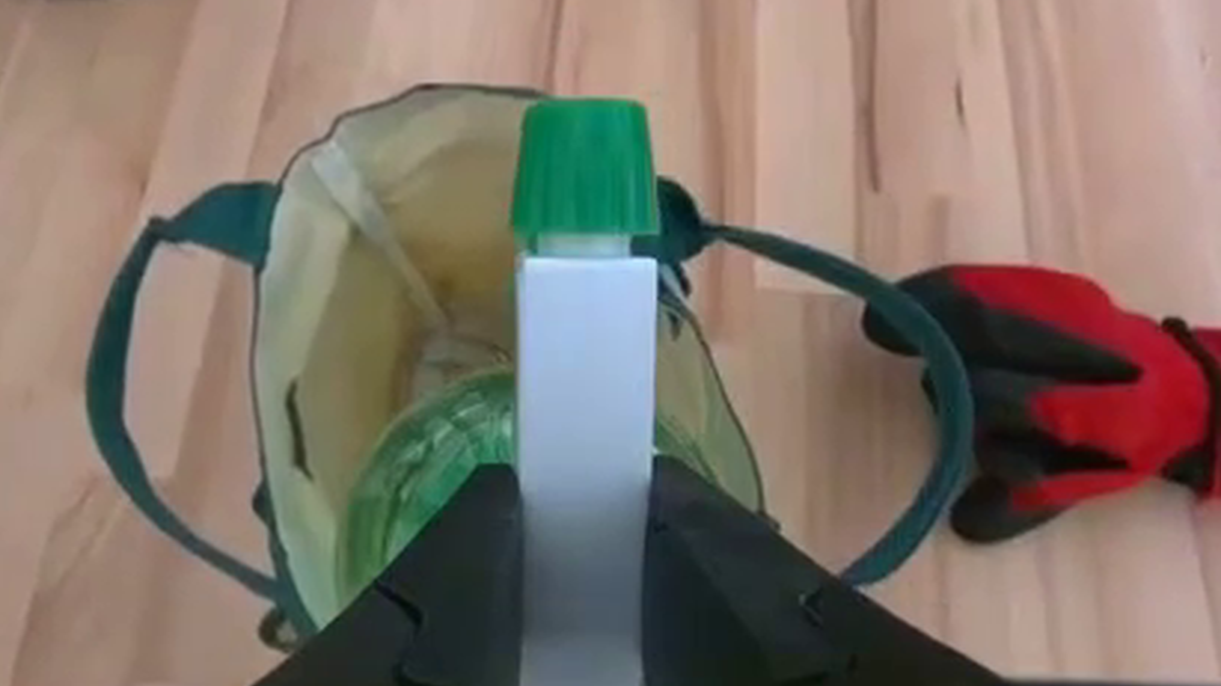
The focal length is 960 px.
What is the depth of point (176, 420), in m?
0.40
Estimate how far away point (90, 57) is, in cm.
48.0
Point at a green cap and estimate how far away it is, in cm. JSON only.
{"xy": [586, 164], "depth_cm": 9.6}
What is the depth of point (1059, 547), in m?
0.36
